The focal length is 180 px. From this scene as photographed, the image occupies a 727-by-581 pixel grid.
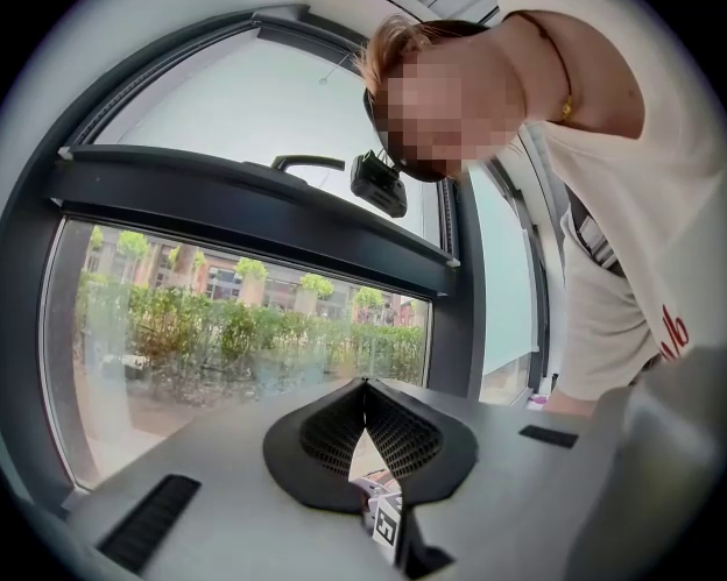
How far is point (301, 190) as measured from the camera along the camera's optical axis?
8.61 inches

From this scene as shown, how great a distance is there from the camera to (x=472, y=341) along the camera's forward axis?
13.41 inches

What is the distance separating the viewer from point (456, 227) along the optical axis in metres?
0.41

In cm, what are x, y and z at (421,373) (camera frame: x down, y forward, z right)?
(21.2, 41.5, 14.7)

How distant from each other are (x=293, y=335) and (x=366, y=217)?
233mm

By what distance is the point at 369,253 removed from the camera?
0.28 m

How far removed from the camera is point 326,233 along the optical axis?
0.24m

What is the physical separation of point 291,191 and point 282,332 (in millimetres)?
219

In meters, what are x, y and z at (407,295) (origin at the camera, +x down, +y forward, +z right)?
(0.011, 0.414, 0.104)

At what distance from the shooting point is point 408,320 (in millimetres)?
421

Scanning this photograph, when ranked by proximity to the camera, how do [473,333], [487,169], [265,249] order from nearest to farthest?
[265,249] < [473,333] < [487,169]

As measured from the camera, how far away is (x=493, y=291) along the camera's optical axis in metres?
0.71

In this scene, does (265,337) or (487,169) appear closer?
(265,337)

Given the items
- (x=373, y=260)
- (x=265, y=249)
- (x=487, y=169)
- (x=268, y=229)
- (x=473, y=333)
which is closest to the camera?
(x=268, y=229)

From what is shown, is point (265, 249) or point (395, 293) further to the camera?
point (395, 293)

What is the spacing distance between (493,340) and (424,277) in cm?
63.6

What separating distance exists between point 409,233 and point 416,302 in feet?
0.62

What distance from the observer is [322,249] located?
24.0 centimetres

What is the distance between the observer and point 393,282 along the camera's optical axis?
354 millimetres

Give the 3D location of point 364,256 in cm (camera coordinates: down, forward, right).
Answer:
(-5.4, 27.6, 0.1)

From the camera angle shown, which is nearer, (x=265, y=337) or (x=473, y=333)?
(x=265, y=337)

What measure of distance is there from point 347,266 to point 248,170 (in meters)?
0.20
